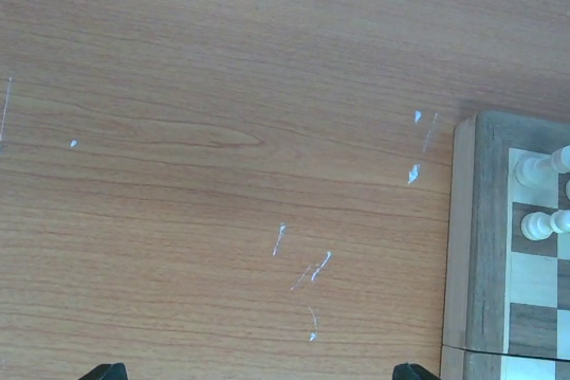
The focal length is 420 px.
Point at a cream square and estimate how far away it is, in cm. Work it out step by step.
Pixel: (532, 272)
Opposite edges: (531, 304), (535, 255)
Apparent size = sqrt((535 - 531)**2 + (304 - 255)**2) = 49 px
Real size ~ 2.8 cm
Distance = focal length * real size / apparent size = 420 * 2.8 / 49 = 24.0 cm
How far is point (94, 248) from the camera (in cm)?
22.9
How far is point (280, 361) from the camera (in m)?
0.237
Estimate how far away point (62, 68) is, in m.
0.238
